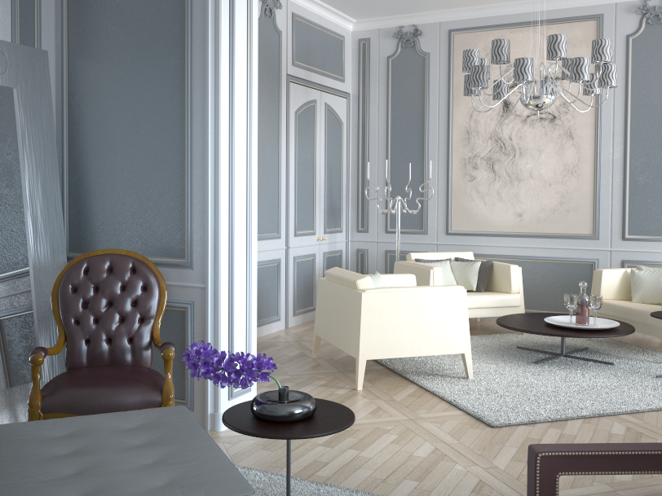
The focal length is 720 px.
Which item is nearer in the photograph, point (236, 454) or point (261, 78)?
point (236, 454)

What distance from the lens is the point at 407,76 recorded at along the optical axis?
6627 mm

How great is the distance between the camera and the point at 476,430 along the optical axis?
3.39 metres

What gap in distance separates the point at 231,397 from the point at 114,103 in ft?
5.01

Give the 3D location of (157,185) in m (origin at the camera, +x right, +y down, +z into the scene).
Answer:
(-0.82, -0.30, 3.39)

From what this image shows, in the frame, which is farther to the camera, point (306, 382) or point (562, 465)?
point (306, 382)

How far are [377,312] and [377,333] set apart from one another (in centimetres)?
12

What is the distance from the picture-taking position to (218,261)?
3.28m

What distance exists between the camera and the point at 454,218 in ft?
21.4

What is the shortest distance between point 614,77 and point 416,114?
2.29 meters

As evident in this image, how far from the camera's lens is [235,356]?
2.29m

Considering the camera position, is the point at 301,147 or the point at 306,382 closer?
the point at 306,382

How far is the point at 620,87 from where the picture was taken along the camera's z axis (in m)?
5.84

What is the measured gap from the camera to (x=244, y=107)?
3403 mm

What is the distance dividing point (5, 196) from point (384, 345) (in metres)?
2.13

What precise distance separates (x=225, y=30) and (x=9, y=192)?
48.8 inches

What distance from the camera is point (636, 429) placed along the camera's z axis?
3.43 metres

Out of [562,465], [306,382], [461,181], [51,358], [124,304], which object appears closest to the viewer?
[562,465]

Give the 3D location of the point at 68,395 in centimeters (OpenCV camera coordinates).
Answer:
(-102, 57, 280)

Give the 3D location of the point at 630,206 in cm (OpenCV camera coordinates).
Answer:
(241, -34, 587)

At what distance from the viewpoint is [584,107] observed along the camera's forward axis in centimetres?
597

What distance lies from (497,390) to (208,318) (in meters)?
1.72

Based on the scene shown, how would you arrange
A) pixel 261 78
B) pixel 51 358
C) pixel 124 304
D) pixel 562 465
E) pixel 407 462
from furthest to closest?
pixel 261 78, pixel 51 358, pixel 124 304, pixel 407 462, pixel 562 465
